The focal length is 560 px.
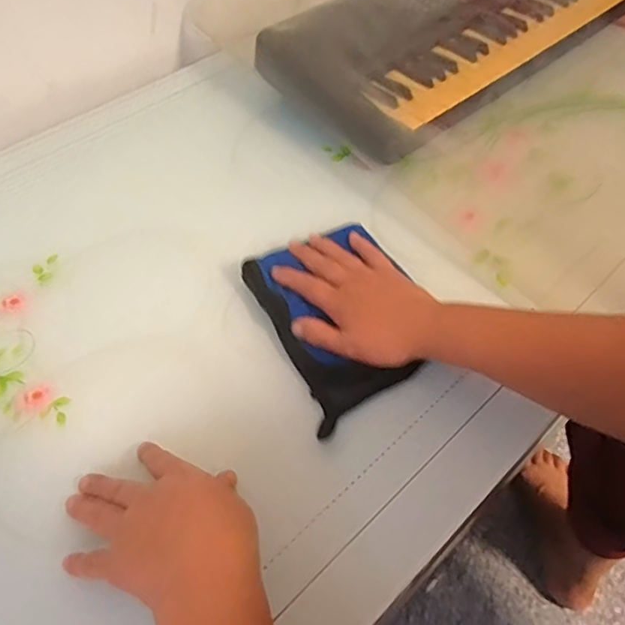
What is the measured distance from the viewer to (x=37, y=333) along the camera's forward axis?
0.55 metres

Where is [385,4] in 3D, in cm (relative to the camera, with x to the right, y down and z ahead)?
(9.9, -41.8, 75.1)

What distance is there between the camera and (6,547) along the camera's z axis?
1.421 feet

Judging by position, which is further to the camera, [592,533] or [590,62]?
[590,62]

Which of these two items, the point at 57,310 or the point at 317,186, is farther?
the point at 317,186

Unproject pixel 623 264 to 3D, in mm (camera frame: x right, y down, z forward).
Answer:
(332, -52, 596)

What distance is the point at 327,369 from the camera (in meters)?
0.50

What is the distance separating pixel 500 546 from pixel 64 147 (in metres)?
0.84

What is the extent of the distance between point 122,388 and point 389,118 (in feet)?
1.41

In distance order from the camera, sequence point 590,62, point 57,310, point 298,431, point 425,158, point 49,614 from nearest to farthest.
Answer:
1. point 49,614
2. point 298,431
3. point 57,310
4. point 425,158
5. point 590,62

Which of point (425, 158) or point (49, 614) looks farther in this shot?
point (425, 158)

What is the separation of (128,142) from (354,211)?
32.4 cm

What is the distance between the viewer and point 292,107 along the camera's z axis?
0.72m

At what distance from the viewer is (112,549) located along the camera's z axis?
14.76 inches

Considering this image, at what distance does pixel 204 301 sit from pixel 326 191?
20.5 cm

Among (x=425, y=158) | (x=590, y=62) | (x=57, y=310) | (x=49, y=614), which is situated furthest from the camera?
(x=590, y=62)

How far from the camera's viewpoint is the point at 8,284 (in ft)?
1.92

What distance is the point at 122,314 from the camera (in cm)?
57.9

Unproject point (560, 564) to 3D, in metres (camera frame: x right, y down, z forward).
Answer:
(0.340, 0.344, 0.767)

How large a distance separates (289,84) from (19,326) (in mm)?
431

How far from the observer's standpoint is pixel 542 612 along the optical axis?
0.79 metres

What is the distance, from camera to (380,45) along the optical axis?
71.4 centimetres

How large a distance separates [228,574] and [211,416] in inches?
7.69
